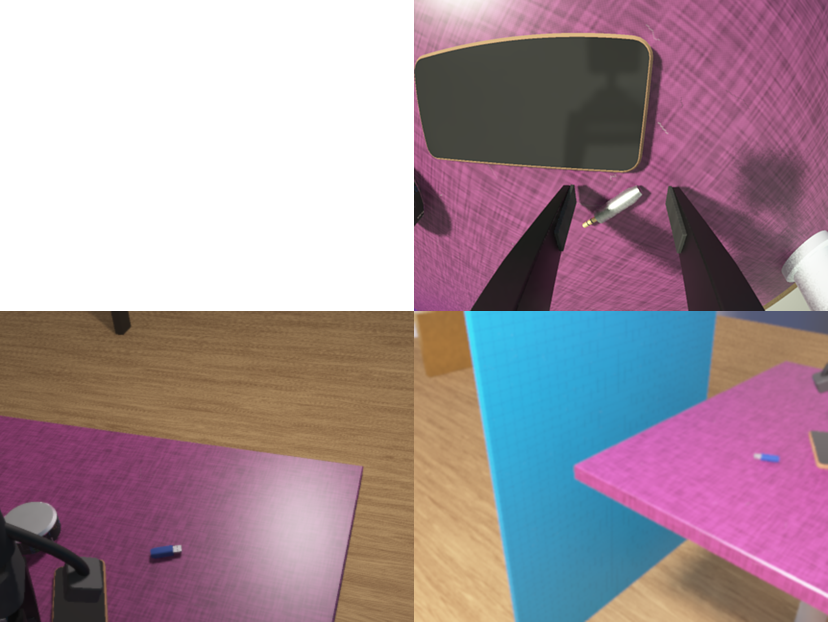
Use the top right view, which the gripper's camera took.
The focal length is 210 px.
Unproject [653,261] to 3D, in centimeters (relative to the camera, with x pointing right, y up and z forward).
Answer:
(2.8, -9.2, 16.7)

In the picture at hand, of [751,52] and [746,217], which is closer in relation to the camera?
[751,52]

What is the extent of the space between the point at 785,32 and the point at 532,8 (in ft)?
0.480

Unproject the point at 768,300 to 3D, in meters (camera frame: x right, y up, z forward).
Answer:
(0.279, -0.273, 0.265)

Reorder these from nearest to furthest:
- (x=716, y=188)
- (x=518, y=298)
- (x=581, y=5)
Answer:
(x=518, y=298)
(x=581, y=5)
(x=716, y=188)

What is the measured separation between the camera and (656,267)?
0.171m

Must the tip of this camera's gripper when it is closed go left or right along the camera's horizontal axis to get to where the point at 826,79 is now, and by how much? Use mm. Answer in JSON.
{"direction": "right", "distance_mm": 154}

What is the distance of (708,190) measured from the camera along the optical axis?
0.442 ft

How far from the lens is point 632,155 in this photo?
0.367 feet

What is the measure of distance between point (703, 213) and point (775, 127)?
0.263 feet

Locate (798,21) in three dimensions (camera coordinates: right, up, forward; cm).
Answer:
(11.4, 8.6, 8.2)

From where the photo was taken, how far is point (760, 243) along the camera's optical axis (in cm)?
17.0

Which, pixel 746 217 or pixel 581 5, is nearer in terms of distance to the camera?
pixel 581 5

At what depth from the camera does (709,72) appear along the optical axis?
0.330 feet

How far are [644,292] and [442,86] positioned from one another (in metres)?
0.251

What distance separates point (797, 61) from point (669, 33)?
0.299 ft

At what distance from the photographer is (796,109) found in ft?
0.358

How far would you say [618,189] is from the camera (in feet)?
0.430

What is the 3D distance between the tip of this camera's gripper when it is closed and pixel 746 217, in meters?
0.110

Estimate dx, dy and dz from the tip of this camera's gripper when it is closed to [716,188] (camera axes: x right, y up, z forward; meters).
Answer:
(0.065, 0.000, 0.010)

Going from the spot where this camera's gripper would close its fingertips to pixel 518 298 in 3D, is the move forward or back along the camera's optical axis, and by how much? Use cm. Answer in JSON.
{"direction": "back", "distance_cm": 7.6}

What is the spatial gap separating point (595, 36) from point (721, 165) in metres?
0.105

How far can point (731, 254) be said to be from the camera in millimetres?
172

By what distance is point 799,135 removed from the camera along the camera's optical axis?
11.8 centimetres

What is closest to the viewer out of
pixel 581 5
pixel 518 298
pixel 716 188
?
pixel 518 298

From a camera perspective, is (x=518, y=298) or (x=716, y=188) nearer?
(x=518, y=298)

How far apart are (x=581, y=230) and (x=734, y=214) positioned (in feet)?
0.390
